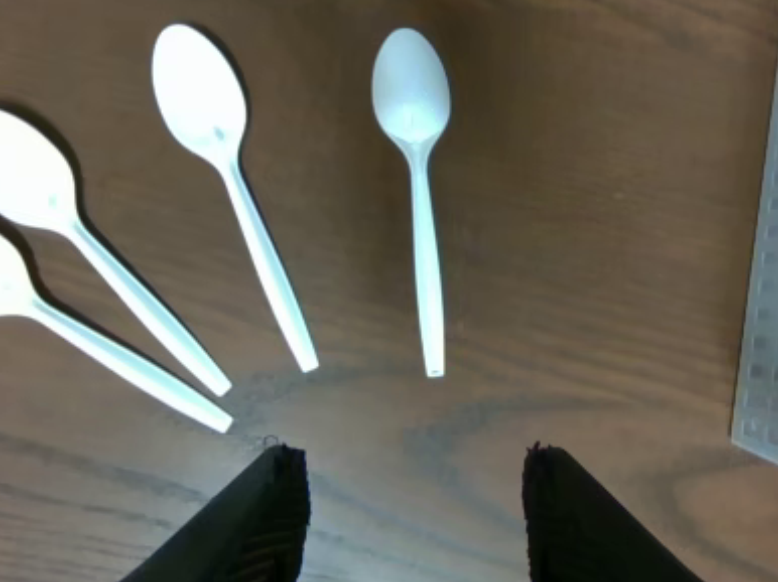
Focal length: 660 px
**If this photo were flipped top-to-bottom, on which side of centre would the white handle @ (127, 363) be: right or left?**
left

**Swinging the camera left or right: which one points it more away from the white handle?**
right

